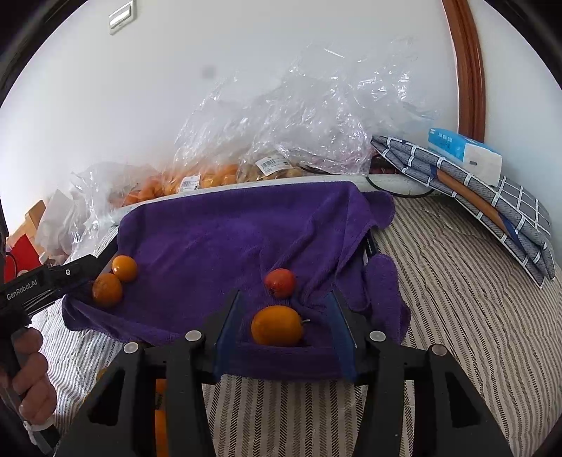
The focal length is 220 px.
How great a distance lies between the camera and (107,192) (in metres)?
0.304

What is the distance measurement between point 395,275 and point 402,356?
85 millimetres

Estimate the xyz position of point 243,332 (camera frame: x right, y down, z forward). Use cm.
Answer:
(-3.2, 7.1, 15.2)

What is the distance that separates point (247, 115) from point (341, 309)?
38.6 cm

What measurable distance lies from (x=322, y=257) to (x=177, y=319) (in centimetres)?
14.5

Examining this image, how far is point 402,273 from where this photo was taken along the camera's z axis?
0.179 metres

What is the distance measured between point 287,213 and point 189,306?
154 mm

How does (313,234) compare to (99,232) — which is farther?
(99,232)

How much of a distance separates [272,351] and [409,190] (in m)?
0.270

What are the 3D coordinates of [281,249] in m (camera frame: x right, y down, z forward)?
(-0.004, 0.011, 0.211)

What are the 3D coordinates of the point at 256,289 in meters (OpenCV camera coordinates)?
(-0.025, 0.043, 0.182)

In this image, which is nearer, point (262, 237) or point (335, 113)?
point (262, 237)

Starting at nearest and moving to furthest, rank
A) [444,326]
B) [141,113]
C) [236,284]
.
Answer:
1. [444,326]
2. [236,284]
3. [141,113]

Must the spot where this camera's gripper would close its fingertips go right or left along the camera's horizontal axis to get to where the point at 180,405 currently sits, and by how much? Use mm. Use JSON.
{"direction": "left", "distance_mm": 31}

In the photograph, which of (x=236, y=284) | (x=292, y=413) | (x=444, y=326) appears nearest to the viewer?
(x=292, y=413)

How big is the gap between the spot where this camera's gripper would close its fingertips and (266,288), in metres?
0.040

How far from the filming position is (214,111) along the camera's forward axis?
36.0 centimetres

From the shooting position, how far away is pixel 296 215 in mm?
255

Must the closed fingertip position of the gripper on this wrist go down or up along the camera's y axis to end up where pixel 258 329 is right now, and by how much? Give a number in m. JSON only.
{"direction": "down", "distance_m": 0.020}

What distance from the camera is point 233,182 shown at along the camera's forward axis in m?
0.344

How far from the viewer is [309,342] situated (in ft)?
0.446

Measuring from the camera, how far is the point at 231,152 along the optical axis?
1.237 feet

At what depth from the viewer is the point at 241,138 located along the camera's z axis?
0.370 metres

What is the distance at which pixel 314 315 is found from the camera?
15.0cm

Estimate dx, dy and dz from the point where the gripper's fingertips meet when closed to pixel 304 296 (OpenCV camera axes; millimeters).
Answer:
(14, 8, 36)

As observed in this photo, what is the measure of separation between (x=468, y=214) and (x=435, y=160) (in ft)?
0.338
